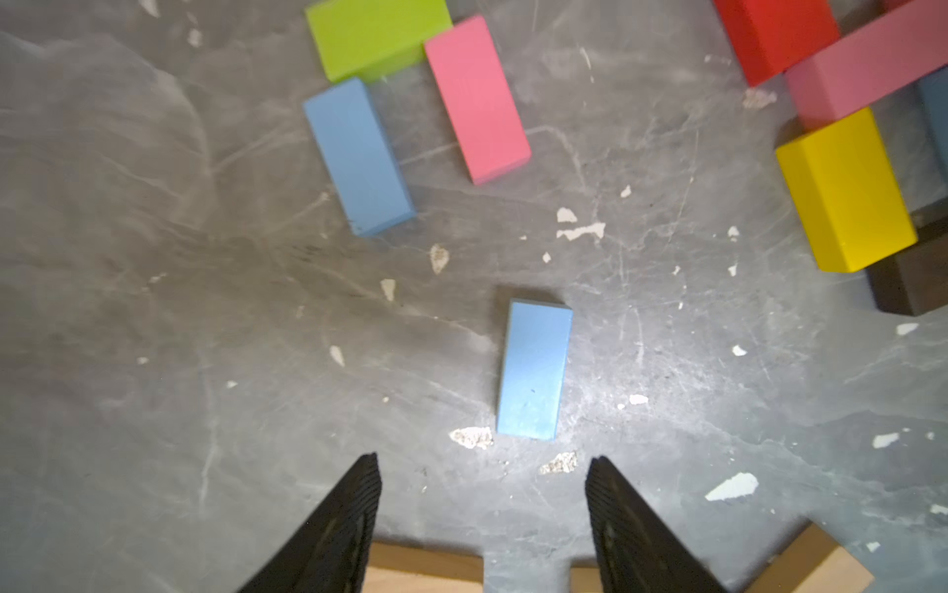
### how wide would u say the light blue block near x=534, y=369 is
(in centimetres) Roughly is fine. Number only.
3

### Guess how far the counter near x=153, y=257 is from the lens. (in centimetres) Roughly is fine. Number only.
17

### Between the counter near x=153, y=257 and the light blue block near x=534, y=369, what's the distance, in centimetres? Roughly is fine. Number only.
20

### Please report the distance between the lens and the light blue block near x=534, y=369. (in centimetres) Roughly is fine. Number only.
16

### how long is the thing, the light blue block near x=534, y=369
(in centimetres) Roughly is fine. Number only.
6

